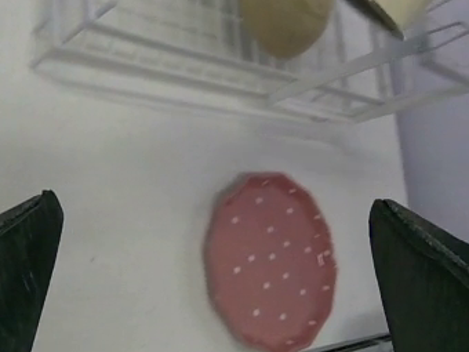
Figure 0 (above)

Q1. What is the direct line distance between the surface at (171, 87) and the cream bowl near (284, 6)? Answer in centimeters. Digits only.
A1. 14.8

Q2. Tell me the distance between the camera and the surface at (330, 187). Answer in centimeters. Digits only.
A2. 71.3

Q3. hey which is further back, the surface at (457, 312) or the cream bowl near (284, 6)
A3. cream bowl near (284, 6)

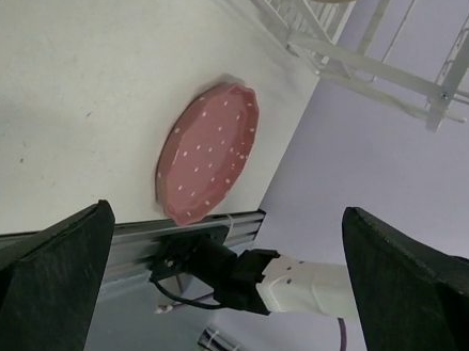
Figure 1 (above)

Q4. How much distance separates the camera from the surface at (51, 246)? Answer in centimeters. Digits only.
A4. 10.5

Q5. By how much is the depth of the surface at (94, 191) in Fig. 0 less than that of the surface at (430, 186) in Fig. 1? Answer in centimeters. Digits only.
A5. 30.7

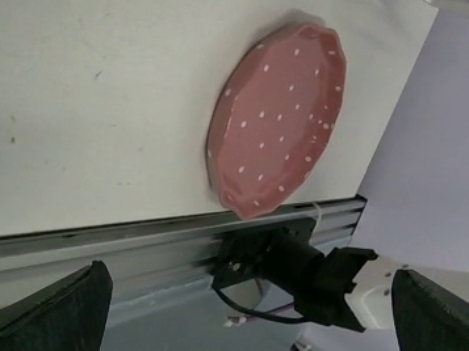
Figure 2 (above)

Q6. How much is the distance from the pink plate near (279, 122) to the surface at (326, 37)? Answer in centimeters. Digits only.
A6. 9.0

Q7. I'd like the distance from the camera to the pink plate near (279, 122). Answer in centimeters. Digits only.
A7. 50.2

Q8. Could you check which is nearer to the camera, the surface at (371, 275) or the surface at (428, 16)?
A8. surface at (371, 275)

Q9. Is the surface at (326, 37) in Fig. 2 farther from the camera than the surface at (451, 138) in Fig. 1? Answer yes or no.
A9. No

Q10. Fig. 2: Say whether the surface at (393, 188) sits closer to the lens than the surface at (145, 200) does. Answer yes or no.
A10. No

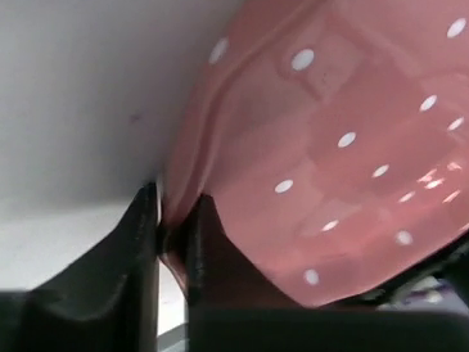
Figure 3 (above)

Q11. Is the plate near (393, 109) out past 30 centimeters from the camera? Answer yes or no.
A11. No

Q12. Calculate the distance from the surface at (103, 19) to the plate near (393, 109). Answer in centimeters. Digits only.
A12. 10.3

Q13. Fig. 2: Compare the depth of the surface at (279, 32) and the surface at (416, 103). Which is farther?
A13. surface at (416, 103)

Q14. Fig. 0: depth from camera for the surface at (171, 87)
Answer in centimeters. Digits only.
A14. 55.8

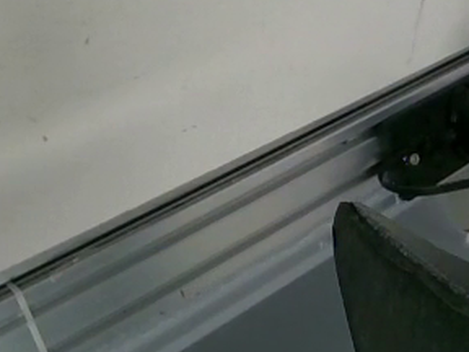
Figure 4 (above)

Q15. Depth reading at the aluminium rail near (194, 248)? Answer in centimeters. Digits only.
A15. 43.6

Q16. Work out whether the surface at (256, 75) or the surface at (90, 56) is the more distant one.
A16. surface at (256, 75)

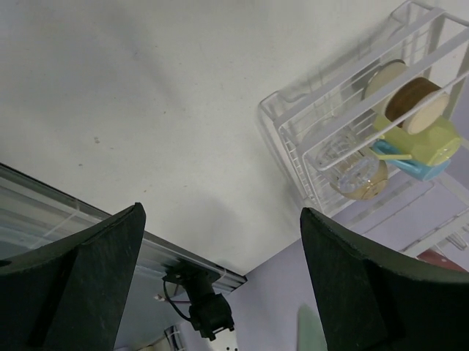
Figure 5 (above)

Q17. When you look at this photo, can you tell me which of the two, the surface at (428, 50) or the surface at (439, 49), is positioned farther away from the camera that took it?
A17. surface at (428, 50)

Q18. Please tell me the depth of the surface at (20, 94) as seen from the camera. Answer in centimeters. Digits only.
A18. 25.9

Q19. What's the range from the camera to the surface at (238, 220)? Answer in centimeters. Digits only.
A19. 62.6

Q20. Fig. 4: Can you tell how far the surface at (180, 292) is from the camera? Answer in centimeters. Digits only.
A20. 43.2

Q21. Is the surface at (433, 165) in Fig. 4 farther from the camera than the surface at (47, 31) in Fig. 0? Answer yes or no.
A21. Yes

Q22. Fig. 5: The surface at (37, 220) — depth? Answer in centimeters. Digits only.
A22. 36.9

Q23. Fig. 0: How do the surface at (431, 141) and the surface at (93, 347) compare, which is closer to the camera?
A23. surface at (93, 347)

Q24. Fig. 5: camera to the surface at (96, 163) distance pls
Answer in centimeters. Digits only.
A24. 35.1

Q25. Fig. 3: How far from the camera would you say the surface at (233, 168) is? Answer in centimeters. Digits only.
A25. 14.5

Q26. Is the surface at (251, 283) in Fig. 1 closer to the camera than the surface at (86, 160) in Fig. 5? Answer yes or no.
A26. No

